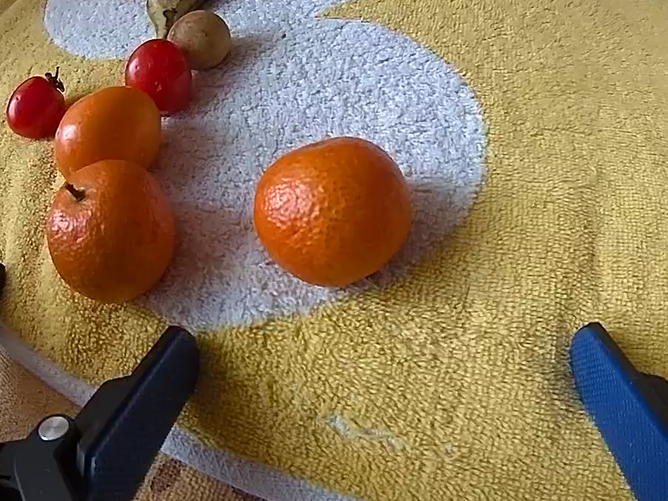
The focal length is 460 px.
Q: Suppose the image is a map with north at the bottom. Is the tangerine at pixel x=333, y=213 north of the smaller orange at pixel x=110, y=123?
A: yes
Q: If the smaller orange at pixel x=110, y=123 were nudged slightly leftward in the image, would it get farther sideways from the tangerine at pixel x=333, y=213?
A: yes
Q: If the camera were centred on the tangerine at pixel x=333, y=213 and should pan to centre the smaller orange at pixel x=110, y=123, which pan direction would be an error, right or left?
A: right
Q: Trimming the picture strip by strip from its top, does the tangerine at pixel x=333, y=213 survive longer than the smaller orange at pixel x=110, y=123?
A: yes
